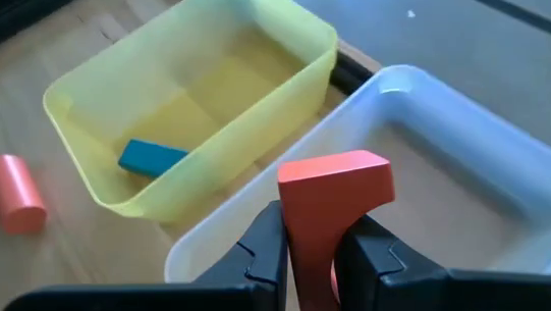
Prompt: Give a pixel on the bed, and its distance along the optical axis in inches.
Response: No bed in view, so I can't say.

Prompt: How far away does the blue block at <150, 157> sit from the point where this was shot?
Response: Approximately 10.1 inches.

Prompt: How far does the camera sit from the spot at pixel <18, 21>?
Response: Approximately 15.3 inches.

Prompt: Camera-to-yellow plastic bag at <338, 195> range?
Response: This image doesn't seem to have a yellow plastic bag in it.

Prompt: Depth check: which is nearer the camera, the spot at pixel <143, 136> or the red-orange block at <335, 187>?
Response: The red-orange block at <335, 187>.

